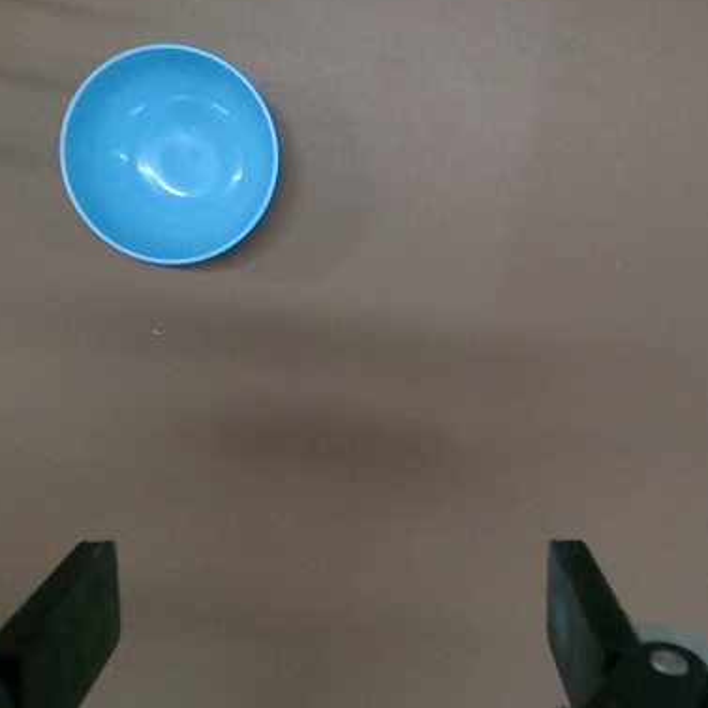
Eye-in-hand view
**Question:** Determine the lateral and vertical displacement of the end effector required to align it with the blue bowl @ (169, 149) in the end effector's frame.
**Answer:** Left 0.131 m, up 0.121 m.

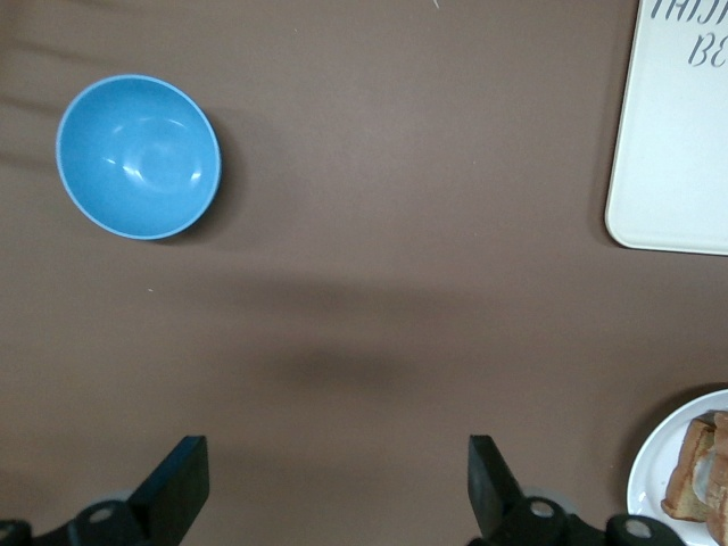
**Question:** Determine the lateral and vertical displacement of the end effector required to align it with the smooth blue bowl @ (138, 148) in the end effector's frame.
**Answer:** Left 0.200 m, up 0.159 m.

